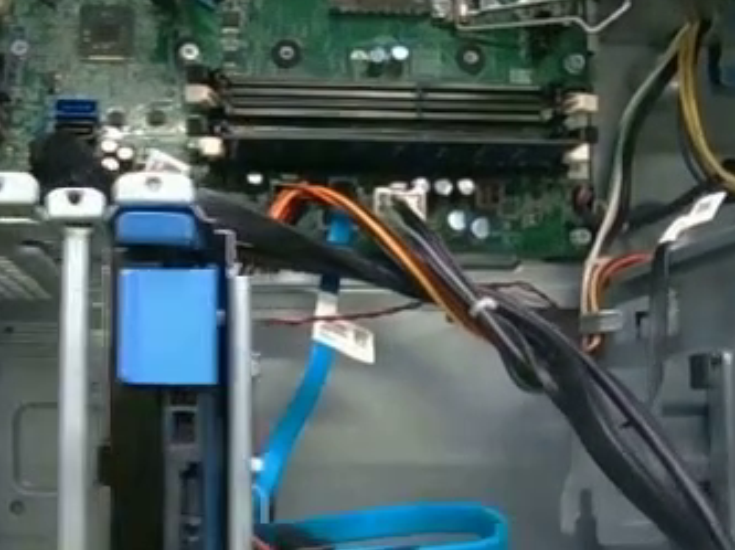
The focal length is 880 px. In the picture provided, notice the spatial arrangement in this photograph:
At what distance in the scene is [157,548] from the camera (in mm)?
190

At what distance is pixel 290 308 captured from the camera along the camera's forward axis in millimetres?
300

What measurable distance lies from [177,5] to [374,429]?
0.181 m

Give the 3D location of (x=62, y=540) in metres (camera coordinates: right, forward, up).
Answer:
(-0.068, 0.185, -0.059)

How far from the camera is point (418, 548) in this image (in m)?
0.208

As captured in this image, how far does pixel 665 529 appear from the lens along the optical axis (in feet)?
0.792

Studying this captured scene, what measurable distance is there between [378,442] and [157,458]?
17.5 centimetres

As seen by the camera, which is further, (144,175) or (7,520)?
(7,520)

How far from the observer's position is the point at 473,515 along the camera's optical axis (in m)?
0.214

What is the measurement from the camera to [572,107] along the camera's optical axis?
358mm

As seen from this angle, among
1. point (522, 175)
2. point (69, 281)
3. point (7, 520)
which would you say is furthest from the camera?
point (522, 175)

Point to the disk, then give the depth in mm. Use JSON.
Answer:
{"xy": [171, 482], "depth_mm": 193}

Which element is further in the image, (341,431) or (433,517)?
(341,431)

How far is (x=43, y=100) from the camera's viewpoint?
0.337 metres

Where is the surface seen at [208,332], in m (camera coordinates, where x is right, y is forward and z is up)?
(-0.036, 0.196, -0.013)

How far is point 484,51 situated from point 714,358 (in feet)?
0.521

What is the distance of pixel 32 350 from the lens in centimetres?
33.4

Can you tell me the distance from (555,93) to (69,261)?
0.227m
